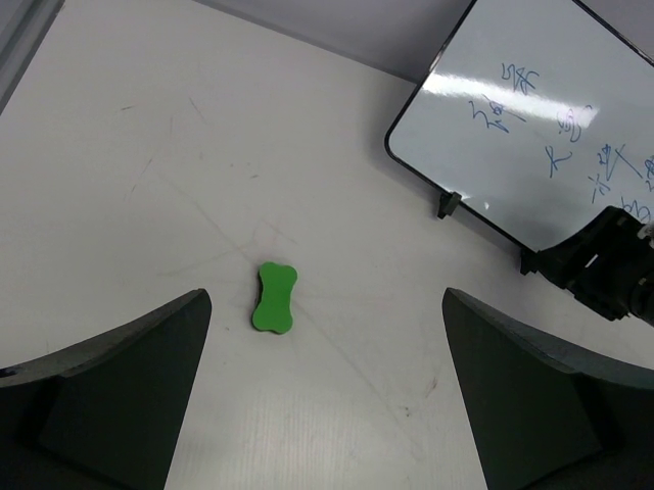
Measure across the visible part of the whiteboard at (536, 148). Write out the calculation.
Physical size ~ 28.9 cm
Edges: (488, 221), (615, 33)
Size in pixels = sqrt((615 - 488)**2 + (221 - 33)**2) = 227 px
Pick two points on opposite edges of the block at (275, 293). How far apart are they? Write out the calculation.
Physical size ~ 7.1 cm
Edges: (270, 331), (280, 263)
Size in pixels = sqrt((280 - 270)**2 + (331 - 263)**2) = 69 px
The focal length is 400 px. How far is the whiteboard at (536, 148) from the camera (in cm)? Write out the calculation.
Depth = focal length * physical size / size in pixels = 400 * 28.9 / 227 = 50.9 cm
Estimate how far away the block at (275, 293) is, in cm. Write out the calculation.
Depth = focal length * physical size / size in pixels = 400 * 7.1 / 69 = 41.2 cm
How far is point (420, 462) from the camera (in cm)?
40.8
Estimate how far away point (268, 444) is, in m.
0.367
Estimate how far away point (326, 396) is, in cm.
40.1
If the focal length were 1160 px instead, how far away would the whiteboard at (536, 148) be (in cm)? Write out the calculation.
Depth = focal length * physical size / size in pixels = 1160 * 28.9 / 227 = 147.7 cm
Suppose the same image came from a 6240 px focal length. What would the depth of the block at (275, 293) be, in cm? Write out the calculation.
Depth = focal length * physical size / size in pixels = 6240 * 7.1 / 69 = 642.1 cm
